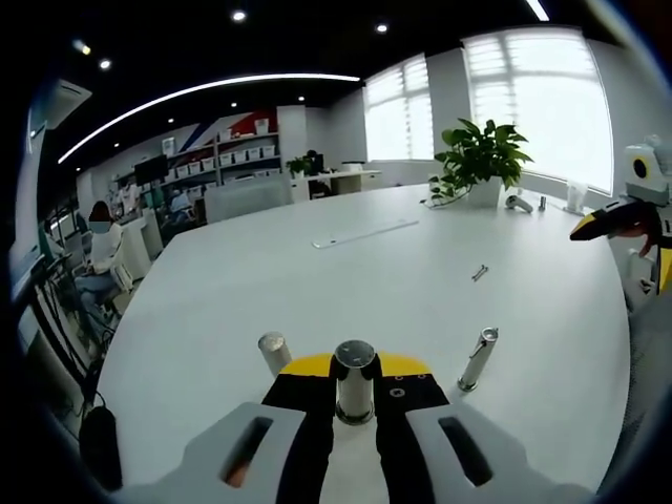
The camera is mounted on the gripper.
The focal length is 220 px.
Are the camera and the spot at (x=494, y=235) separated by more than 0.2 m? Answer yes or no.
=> yes
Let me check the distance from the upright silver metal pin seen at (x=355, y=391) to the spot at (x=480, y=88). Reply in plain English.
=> The distance from the upright silver metal pin seen at (x=355, y=391) to the spot at (x=480, y=88) is 3.053 m.
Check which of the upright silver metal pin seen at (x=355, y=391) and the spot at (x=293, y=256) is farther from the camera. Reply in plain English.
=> Seen from the camera, of the upright silver metal pin seen at (x=355, y=391) and the spot at (x=293, y=256) the further one is the spot at (x=293, y=256).
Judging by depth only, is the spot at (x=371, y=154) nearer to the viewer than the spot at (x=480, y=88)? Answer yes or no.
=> no
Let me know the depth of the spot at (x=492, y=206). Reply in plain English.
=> Judging by eye, the spot at (x=492, y=206) is 0.758 m from the camera.
